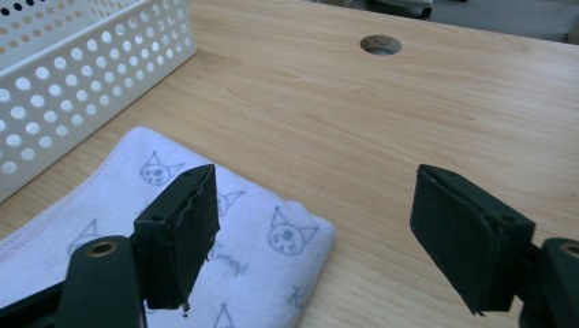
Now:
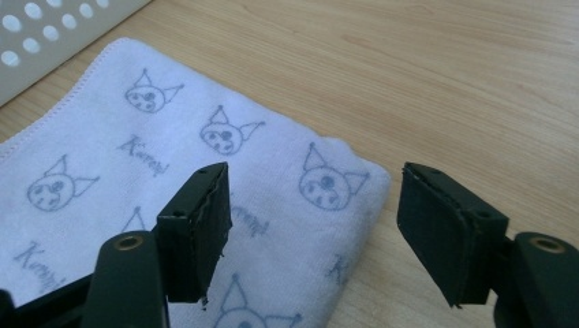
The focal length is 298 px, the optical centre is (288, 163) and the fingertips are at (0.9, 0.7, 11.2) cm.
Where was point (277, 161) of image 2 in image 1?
[253, 221]
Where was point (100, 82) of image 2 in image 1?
[121, 162]
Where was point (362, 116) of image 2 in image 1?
[319, 180]
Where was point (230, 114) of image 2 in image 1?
[218, 185]
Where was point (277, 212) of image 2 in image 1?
[252, 258]
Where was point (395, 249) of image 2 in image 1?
[341, 282]
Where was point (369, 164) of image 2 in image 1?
[318, 220]
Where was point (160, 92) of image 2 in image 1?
[166, 169]
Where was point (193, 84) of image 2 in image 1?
[191, 162]
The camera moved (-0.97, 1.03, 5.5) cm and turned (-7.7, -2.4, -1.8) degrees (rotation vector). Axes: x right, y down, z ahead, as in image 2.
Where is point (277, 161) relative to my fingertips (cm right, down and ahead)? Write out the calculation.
In image 1: (253, 221)
Lens distortion: small
With the camera's turn undone = (253, 221) rotated by (7.7, 2.4, 1.8) degrees = (265, 179)
Disparity in y = 179 − 161 = 18 px
Pixels from centre = 179 − 163 = 16 px
Depth = (focal length × move down − pixels from centre × move ahead) / disparity = (298 × 1.03 − 16 × 5.5) / 18 = (306.94 − 88) / 18 = 218.94 / 18 = 12.2 cm
Right of the camera = (x − centre x) × depth / focal length = (277 − 288) × 12.2 / 298 = -0.5 cm
Down from the camera = (y − centre y) × depth / focal length = (161 − 163) × 12.2 / 298 = -0.1 cm
From the fingertips = (right, down, depth) − fingertips = (-0.5, -0.1, 12.2) − (0.9, 0.7, 11.2) = (-1.4, -0.8, 1.0) cm
If I closed now, would that point be between the fingertips? maybe
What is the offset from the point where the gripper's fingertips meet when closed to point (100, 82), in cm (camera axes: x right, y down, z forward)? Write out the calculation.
In image 1: (121, 162)
Lens distortion: small
With the camera's turn undone = (121, 162) rotated by (7.7, 2.4, 1.8) degrees = (136, 117)
Disparity in x = 136 − 100 = 36 px
Pixels from centre = 136 − 288 = -152 px
Depth = (focal length × move right − pixels from centre × move ahead) / disparity = (298 × (-0.97) − (-152) × 5.5) / 36 = (-289.06 − (-836)) / 36 = 546.94 / 36 = 15.2 cm
Right of the camera = (x − centre x) × depth / focal length = (100 − 288) × 15.2 / 298 = -9.6 cm
Down from the camera = (y − centre y) × depth / focal length = (82 − 163) × 15.2 / 298 = -4.1 cm
From the fingertips = (right, down, depth) − fingertips = (-9.6, -4.1, 15.2) − (0.9, 0.7, 11.2) = (-10.5, -4.8, 4.0) cm
If I closed now, would that point be between the fingertips? no
